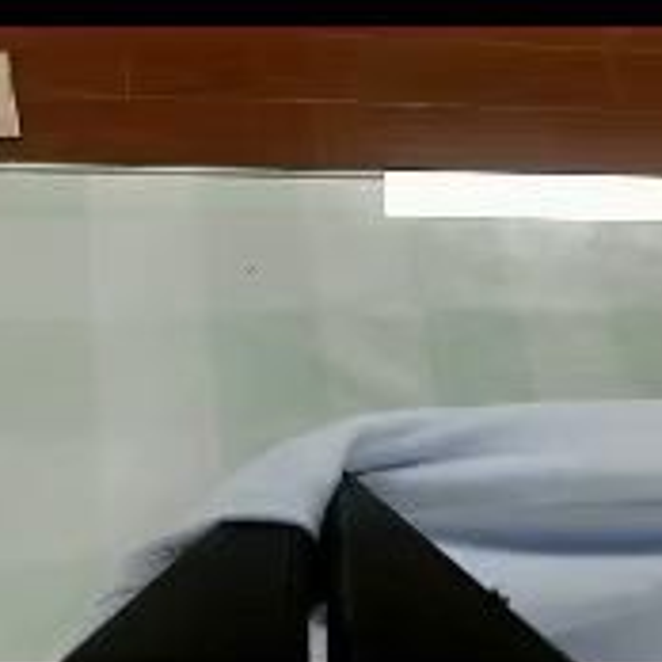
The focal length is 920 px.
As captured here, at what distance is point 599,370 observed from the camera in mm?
344

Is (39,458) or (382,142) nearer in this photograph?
(39,458)

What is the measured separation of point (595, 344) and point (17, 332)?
0.686 ft

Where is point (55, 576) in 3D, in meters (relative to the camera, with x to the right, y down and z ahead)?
(-0.082, 0.073, 0.270)

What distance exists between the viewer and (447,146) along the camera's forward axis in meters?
0.37

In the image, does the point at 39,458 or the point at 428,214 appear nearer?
the point at 39,458

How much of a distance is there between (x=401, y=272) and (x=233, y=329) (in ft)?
0.23

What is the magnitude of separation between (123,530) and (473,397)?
130mm

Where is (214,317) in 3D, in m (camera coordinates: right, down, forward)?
(-0.040, -0.005, 0.316)

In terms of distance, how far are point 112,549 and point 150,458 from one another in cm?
3.1

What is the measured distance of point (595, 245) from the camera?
0.37 meters

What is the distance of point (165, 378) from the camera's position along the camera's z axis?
11.91 inches

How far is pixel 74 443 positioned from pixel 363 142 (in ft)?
0.54

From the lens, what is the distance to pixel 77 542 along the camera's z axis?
27.4cm

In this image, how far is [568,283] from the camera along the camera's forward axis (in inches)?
14.07

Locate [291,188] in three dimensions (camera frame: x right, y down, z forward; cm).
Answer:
(-1.5, -5.4, 34.7)

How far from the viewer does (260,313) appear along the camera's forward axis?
12.62 inches

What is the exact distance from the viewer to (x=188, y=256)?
1.065 ft

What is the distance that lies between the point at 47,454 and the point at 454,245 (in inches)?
6.64

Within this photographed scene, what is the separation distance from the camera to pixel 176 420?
29.8cm
